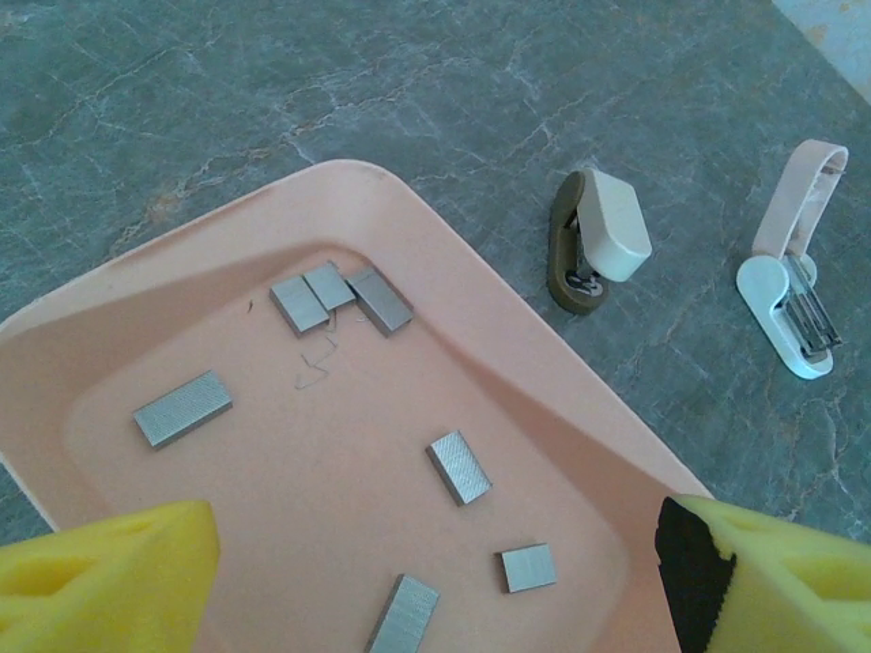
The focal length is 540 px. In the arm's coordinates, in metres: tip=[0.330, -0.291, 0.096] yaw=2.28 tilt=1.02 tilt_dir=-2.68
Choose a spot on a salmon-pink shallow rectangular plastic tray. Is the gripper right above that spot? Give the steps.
Salmon-pink shallow rectangular plastic tray: pixel (319, 479)
Going straight down, the gripper lands at: (342, 570)
Offset right in the image ≈ -0.009 m
Offset up in the image ≈ 0.026 m
Image right, in the arm's axes = (cos(yaw), sin(yaw)) = (cos(2.28), sin(2.28)) = (-0.651, 0.759)
Image up, in the arm's axes = (-sin(yaw), cos(yaw)) = (-0.759, -0.651)
Move = offset right × image right + offset up × image up = -0.009 × (-0.651, 0.759) + 0.026 × (-0.759, -0.651) = (-0.014, -0.024) m
Goal = tip + move = (0.330, -0.291) + (-0.014, -0.024) = (0.316, -0.315) m
Length of the move = √((-0.014)² + (-0.024)²) = 0.028 m
Lined up (within 0.02 m)? 0.028 ≥ 0.02, so no
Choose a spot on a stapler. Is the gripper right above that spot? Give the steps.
Stapler: pixel (776, 279)
Going straight down, the gripper lands at: (342, 570)
Offset right in the image ≈ 0.202 m
Offset up in the image ≈ 0.134 m
Image right, in the arm's axes = (cos(yaw), sin(yaw)) = (cos(2.28), sin(2.28)) = (-0.651, 0.759)
Image up, in the arm's axes = (-sin(yaw), cos(yaw)) = (-0.759, -0.651)
Move = offset right × image right + offset up × image up = 0.202 × (-0.651, 0.759) + 0.134 × (-0.759, -0.651) = (-0.233, 0.066) m
Goal = tip + move = (0.330, -0.291) + (-0.233, 0.066) = (0.097, -0.225) m
Length of the move = √((-0.233)² + 0.066²) = 0.242 m
Lined up (within 0.02 m)? 0.242 ≥ 0.02, so no
